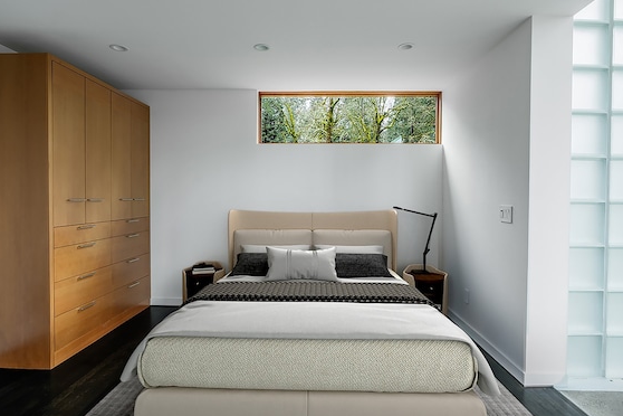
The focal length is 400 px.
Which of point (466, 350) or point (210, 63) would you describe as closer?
point (466, 350)

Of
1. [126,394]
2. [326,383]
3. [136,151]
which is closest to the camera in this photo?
[326,383]

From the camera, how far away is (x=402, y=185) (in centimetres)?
448

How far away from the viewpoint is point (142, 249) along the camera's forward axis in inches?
171

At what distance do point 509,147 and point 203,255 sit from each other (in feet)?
10.6

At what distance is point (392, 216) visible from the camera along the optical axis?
438 centimetres

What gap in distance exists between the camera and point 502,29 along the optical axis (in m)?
2.82

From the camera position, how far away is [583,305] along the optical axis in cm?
278

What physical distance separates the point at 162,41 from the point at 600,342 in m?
3.83

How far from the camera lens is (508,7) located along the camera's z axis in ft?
8.16

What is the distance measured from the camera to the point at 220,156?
14.7ft

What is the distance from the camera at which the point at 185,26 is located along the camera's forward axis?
9.10 ft

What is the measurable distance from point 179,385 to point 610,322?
110 inches

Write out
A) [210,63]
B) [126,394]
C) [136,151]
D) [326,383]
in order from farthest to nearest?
[136,151] > [210,63] > [126,394] > [326,383]

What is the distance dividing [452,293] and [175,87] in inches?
146

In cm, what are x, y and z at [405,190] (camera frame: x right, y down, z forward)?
(105, -19, 448)

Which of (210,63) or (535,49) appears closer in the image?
(535,49)

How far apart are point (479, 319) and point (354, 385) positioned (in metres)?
1.91

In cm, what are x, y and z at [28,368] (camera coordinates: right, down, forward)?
(-204, 115, 291)

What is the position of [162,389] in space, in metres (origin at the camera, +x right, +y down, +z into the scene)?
(-0.76, 0.93, 2.07)

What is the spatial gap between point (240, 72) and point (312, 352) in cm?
276

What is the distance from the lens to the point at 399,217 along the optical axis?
177 inches

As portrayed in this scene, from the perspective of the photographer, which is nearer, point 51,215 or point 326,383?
point 326,383
